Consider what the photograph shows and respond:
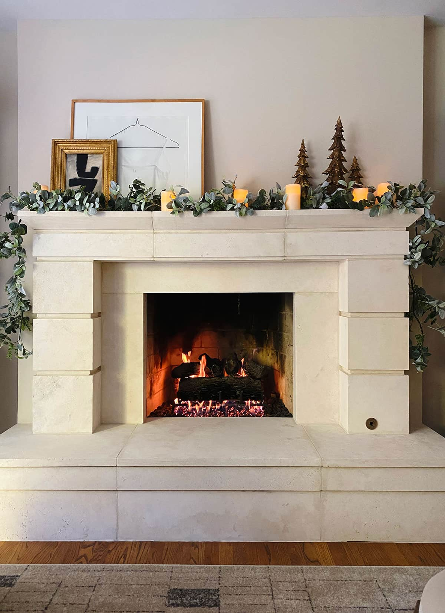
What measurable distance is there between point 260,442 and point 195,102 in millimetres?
1658

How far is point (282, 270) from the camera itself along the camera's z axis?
2.28 meters

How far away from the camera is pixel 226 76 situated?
2.26m

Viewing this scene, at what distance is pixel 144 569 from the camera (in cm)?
165

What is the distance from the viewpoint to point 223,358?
2.75m

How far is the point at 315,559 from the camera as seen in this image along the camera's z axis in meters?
1.71

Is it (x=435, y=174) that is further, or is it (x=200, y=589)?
(x=435, y=174)

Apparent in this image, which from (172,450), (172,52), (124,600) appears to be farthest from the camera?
(172,52)

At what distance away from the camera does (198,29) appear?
2246 millimetres

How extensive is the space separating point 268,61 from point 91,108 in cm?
91

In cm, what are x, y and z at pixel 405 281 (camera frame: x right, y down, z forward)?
(85, -12, 210)

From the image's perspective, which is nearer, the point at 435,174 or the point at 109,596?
the point at 109,596

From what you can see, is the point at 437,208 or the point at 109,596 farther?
the point at 437,208

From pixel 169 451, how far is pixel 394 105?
6.45 feet

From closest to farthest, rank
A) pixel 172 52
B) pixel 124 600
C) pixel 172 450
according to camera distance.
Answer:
pixel 124 600
pixel 172 450
pixel 172 52

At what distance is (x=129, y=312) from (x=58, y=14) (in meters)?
1.50

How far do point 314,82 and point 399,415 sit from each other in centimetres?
168

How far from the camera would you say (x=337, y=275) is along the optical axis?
2279 mm

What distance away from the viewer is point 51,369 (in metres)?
2.13

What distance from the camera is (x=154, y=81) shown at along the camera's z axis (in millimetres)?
2262

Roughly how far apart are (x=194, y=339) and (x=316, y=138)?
4.31ft

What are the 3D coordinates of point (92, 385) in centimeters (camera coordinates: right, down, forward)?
(-62, 38, 215)

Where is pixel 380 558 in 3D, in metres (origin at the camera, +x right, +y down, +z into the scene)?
(0.60, 0.96, 1.72)
